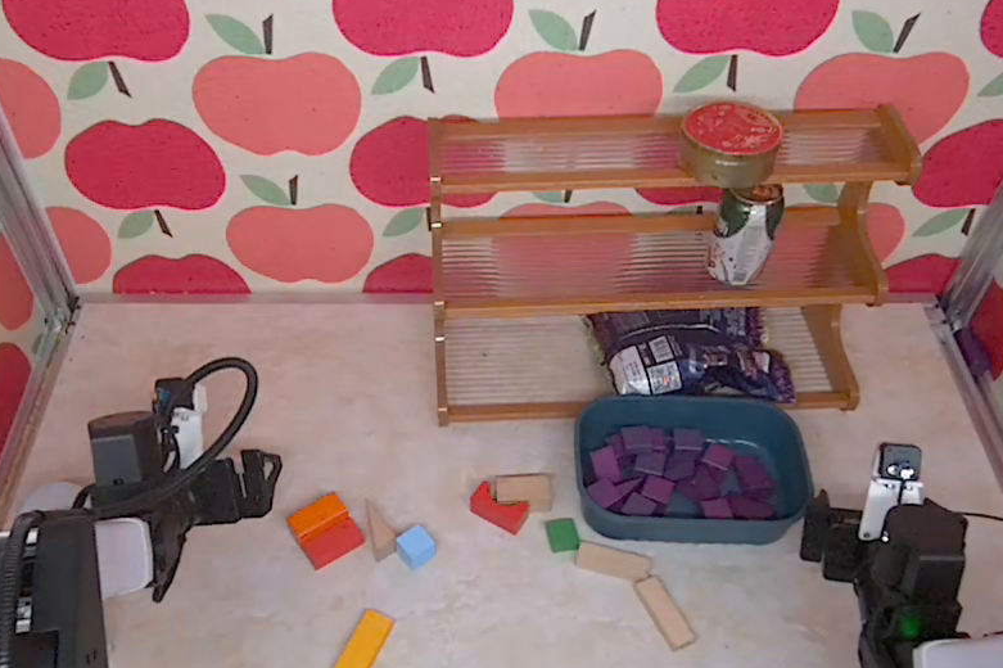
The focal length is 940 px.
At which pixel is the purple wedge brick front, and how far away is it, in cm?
(605, 468), 104.0 cm
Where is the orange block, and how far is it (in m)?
(315, 513), 1.002 m
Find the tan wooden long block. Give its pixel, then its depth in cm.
(664, 612), 94.8 cm
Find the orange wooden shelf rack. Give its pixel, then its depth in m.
(577, 257), 1.218 m
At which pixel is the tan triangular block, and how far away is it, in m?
(383, 538), 0.985 m
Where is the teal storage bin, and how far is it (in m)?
(780, 432), 1.035 m
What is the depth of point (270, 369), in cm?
116.5
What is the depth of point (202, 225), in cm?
118.7
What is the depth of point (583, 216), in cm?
117.6
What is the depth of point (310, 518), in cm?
99.9
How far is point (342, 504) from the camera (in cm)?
101.9
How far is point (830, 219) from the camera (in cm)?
110.4
